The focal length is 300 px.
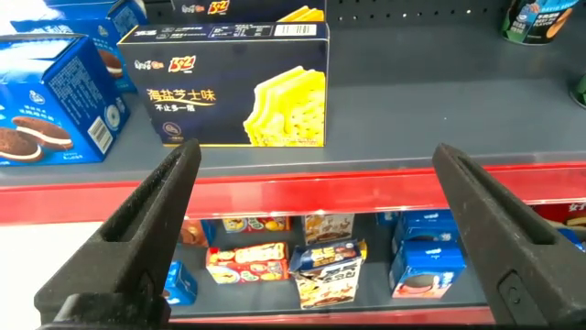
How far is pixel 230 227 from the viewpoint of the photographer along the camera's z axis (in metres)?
0.675

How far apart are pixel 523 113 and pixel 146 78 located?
364 millimetres

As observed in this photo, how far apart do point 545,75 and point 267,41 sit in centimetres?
34.7

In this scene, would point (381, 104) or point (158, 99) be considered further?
point (381, 104)

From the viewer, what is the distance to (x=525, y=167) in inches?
10.58

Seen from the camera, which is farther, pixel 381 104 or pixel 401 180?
pixel 381 104

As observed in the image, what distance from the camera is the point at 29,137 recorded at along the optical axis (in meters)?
0.257

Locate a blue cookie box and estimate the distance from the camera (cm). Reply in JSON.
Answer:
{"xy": [55, 109], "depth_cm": 23.6}

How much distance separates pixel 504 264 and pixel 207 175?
23.4 centimetres

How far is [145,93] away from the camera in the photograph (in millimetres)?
250

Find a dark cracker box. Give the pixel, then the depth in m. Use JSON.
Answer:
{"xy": [233, 87], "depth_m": 0.242}

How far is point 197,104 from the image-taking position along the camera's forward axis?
0.255m

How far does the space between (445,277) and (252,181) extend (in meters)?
0.425

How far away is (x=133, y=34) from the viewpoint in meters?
0.229

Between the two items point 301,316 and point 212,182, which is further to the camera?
point 301,316

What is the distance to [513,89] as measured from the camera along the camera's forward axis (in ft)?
1.103

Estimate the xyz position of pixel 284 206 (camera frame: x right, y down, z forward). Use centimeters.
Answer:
(-0.8, 3.5, 27.6)

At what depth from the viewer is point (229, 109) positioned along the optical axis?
258 mm

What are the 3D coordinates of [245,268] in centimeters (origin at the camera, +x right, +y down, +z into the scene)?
(-8.9, 19.0, 57.2)
